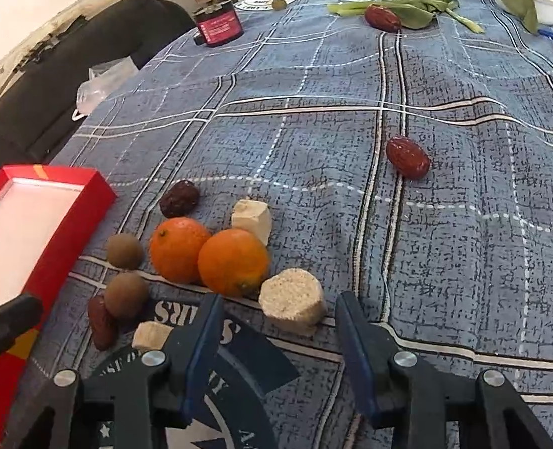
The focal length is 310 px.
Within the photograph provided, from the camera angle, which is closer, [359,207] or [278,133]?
[359,207]

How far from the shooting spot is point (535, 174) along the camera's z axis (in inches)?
4.94

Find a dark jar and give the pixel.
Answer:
(218, 22)

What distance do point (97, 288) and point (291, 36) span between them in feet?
1.053

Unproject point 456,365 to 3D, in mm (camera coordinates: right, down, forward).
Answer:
(69, 54, 95)

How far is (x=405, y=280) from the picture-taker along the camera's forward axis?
0.404 ft

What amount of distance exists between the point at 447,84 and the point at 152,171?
0.224m

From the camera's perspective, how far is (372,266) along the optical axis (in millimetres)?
129

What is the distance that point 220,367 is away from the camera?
0.122 m

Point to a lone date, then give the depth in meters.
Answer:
(405, 156), 0.149 meters

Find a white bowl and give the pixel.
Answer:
[551,11]

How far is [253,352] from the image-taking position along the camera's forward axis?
0.123 metres

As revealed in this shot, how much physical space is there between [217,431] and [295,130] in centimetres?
18.0

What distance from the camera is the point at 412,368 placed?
69 mm

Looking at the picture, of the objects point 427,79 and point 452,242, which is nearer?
point 452,242

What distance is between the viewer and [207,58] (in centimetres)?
33.8

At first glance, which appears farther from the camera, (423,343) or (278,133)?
(278,133)

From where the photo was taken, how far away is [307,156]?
0.596ft

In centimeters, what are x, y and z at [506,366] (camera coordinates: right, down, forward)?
(9.0, 5.6, 8.7)

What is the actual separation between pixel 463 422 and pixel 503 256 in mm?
84
